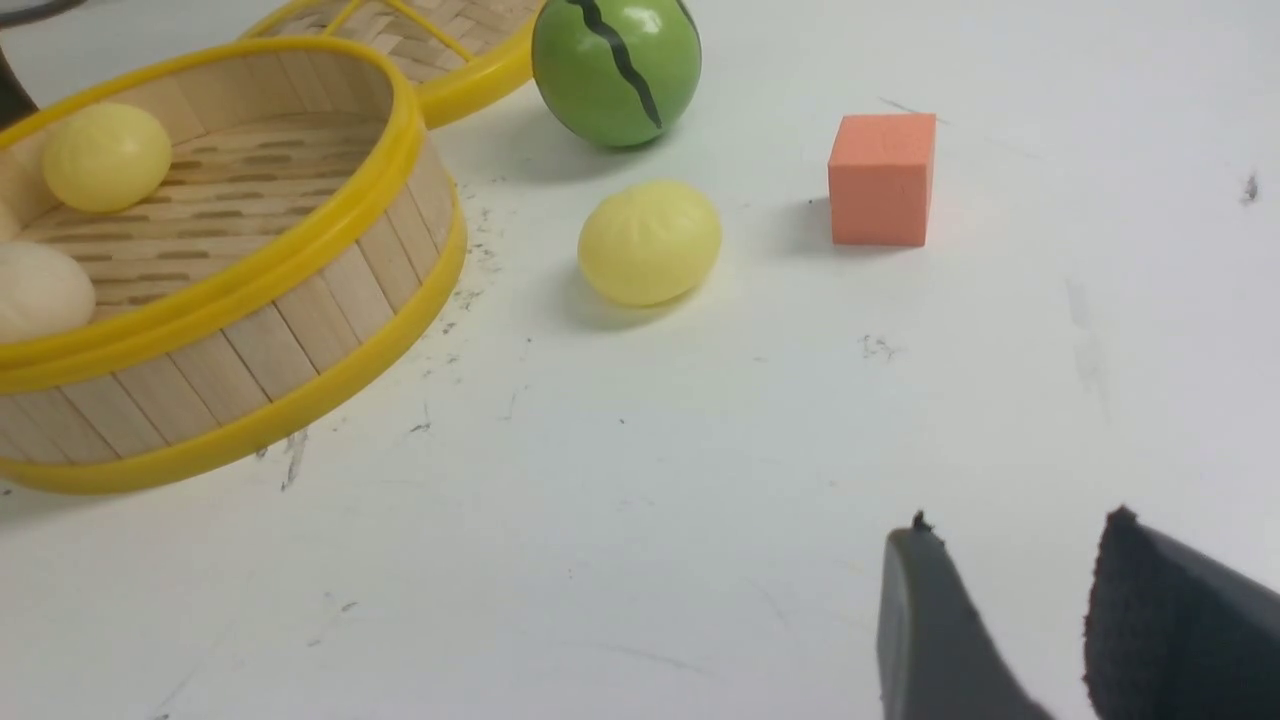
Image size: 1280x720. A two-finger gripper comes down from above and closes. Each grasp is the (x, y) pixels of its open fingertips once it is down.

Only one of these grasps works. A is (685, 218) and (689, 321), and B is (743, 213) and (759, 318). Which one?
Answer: A

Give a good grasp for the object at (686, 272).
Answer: [[574, 297], [743, 249]]

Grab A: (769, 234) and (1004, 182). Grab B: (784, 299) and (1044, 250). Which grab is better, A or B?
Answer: A

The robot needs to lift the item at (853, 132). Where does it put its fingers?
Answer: [[808, 209], [970, 208]]

